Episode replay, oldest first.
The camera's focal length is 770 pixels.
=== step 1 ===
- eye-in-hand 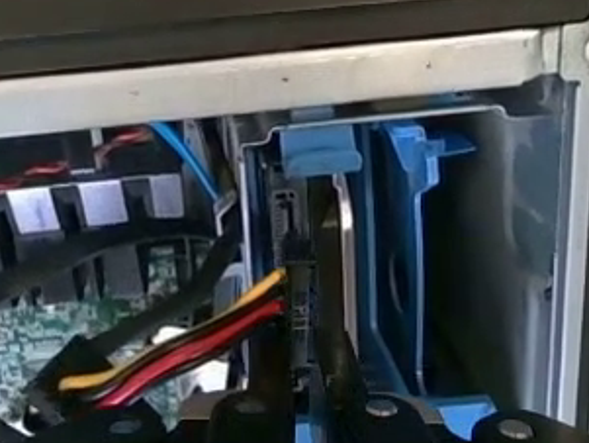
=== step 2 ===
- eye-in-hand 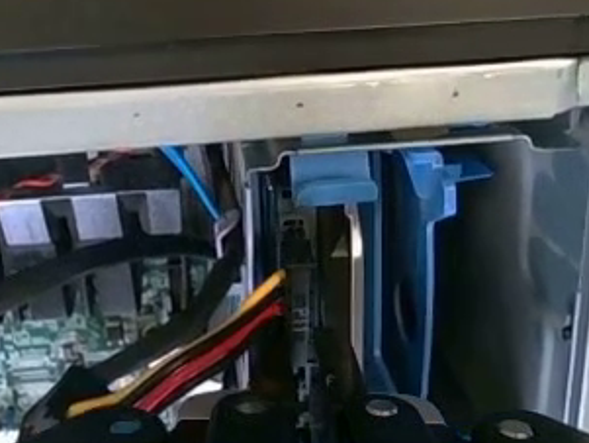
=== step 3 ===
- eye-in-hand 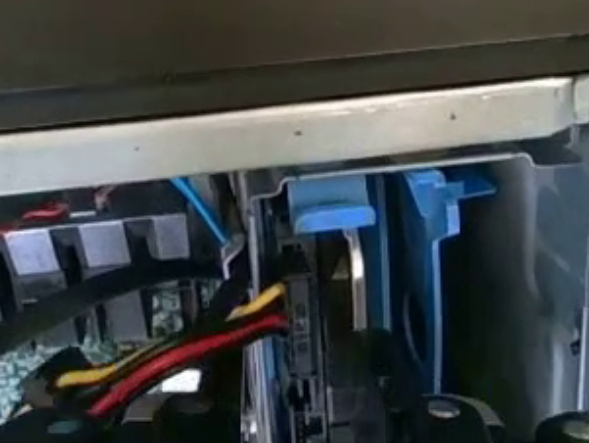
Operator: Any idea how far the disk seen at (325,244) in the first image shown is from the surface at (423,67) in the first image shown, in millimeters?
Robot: It comes to 51 mm.
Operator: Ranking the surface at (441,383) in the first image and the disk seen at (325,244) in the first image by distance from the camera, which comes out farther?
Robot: The surface at (441,383) in the first image, it's more distant.
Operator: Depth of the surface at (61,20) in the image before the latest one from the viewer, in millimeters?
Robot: It's roughly 121 mm from the lens.
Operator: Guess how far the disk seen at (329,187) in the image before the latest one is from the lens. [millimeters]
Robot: That's 151 mm.
